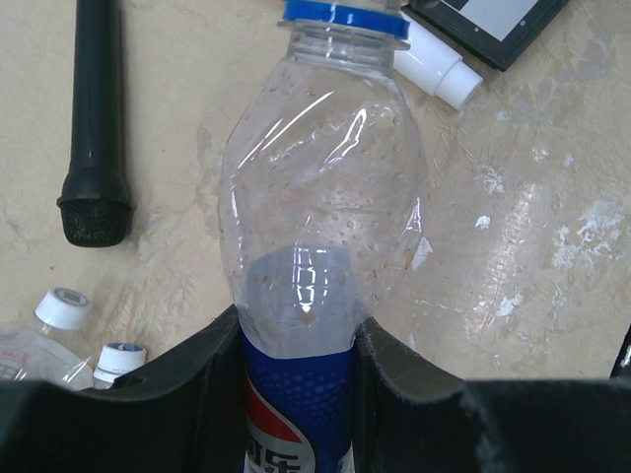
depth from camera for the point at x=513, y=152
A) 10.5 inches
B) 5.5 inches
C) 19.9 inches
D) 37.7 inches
A)
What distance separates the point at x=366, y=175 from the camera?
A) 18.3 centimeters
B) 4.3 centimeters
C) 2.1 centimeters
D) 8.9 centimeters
D)
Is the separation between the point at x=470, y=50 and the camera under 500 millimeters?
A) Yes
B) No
A)
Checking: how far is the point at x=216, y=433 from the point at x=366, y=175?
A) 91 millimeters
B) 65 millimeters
B)
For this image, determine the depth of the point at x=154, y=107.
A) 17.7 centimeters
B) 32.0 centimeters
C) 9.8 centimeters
B)
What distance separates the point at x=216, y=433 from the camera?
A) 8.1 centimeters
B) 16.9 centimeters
A)
